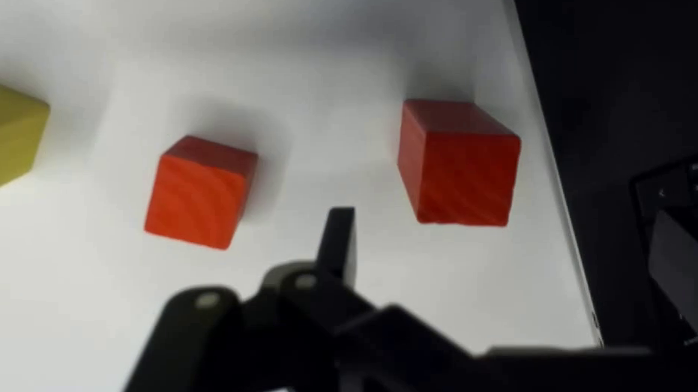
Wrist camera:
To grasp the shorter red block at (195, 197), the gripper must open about 3.1 centimeters.
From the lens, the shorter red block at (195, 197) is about 18.7 centimeters away.
